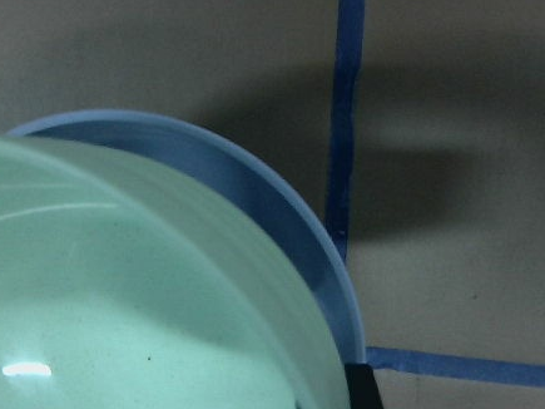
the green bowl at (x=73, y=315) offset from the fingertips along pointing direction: 29 mm
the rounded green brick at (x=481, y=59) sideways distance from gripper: rounded green brick not found
